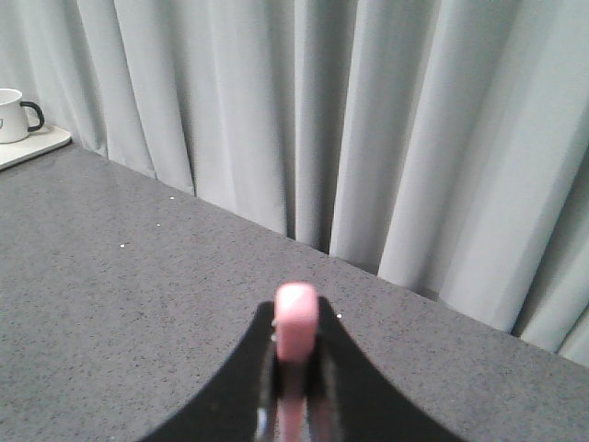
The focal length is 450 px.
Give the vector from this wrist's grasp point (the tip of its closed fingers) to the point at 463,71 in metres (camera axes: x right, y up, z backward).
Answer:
(0.178, 0.178, -0.364)

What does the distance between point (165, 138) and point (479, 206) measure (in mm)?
507

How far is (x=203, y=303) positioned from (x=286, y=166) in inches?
9.26

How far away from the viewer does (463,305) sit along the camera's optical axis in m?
0.617

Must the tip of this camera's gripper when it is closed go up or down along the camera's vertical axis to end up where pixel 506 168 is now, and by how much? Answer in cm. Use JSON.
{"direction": "up", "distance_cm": 7.7}

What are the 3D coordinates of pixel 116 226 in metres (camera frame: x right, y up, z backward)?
(-0.284, -0.026, -0.737)

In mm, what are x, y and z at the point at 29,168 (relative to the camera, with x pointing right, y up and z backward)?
(-502, 81, -877)

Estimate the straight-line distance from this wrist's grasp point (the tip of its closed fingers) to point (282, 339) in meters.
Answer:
0.028

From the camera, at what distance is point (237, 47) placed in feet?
1.938

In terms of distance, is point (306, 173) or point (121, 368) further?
point (306, 173)

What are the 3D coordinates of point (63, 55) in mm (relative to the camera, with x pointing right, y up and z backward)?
(-409, 277, -821)

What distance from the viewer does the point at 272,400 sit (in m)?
0.071

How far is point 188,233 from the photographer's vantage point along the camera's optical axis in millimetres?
728

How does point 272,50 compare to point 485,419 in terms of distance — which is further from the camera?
point 272,50

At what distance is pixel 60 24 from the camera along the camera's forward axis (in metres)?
0.791

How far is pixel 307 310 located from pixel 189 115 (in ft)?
2.282

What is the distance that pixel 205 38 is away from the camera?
2.095ft

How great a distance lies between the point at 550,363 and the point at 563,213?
185 mm

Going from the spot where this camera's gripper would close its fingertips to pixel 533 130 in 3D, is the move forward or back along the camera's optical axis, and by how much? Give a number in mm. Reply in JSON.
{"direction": "forward", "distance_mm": 348}

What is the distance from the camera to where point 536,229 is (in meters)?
0.505

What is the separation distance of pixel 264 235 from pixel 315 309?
64.3 centimetres

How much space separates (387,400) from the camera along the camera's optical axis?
0.070 meters

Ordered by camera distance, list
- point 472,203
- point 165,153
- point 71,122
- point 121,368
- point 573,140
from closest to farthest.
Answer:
point 573,140 → point 121,368 → point 472,203 → point 165,153 → point 71,122

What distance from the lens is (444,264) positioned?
2.063 ft

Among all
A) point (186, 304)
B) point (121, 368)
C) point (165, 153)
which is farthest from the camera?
point (165, 153)

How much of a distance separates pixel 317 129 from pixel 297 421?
0.539m

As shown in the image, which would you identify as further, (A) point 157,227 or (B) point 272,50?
(A) point 157,227
